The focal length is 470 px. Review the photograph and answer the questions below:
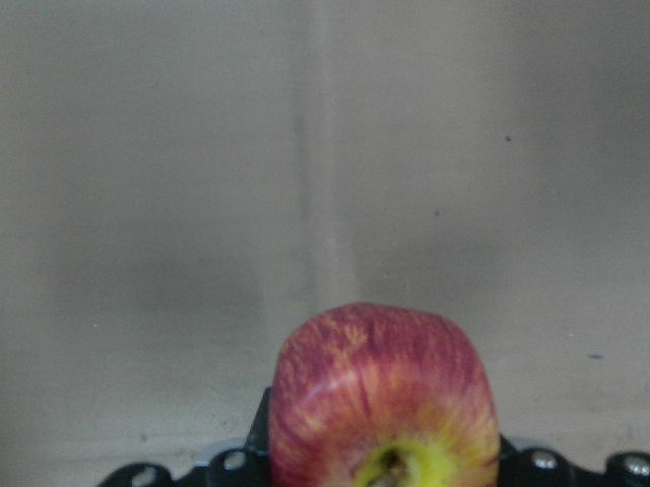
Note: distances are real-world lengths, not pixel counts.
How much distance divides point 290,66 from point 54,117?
4.49 inches

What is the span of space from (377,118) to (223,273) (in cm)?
10.2

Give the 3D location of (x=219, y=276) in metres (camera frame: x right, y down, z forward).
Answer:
(-0.050, 0.015, 0.222)

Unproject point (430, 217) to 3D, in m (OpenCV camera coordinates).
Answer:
(0.048, -0.013, 0.219)

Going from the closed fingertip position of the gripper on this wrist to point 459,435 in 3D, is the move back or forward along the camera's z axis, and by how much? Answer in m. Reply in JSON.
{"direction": "back", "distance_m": 0.042}

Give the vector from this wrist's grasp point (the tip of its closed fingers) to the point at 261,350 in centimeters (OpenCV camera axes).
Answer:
(-4.3, -0.8, 6.3)

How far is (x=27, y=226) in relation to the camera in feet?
0.73

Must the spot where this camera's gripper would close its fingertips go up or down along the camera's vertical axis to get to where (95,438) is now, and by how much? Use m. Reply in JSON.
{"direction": "down", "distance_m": 0.036}

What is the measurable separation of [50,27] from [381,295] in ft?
0.65

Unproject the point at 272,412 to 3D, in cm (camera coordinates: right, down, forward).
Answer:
(-1.4, 4.4, 12.5)

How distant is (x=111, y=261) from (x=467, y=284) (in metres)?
0.17

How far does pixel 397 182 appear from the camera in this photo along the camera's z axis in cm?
21.9

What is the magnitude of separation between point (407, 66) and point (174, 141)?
0.373ft

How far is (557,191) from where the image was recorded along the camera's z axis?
0.22 m

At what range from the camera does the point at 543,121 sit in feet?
0.71

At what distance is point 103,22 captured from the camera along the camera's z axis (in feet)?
0.72

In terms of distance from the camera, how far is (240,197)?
0.724 feet

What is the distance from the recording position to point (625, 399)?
22.1 centimetres

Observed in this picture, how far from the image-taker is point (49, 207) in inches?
8.79

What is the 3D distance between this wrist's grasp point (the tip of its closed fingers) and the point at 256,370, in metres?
0.08

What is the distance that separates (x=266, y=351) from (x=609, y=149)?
18.5 centimetres

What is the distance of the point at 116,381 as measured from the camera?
0.741 ft
